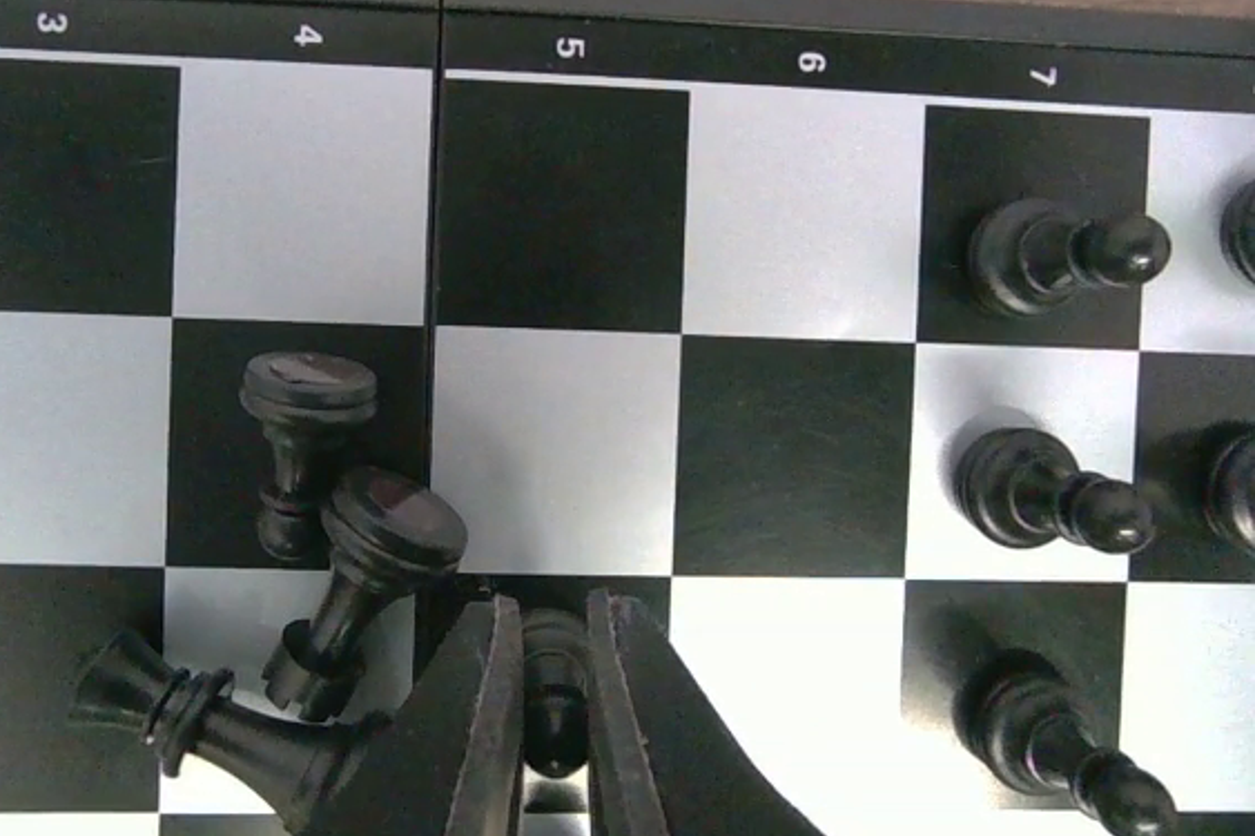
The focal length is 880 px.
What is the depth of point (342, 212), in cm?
11.1
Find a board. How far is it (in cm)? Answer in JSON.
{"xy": [634, 237], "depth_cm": 11.3}
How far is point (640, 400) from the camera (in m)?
0.114
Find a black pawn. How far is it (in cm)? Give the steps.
Location: (1024, 491)
Endpoints: (954, 483), (1139, 495)
Size in the image = √((1139 - 954)² + (495 - 483)²) = 185 px
True size ≈ 2.3 cm
Distance from the camera = focal length · true size / size in the image = 880 · 2.3 / 185 = 10.9 cm
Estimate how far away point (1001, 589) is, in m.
0.117
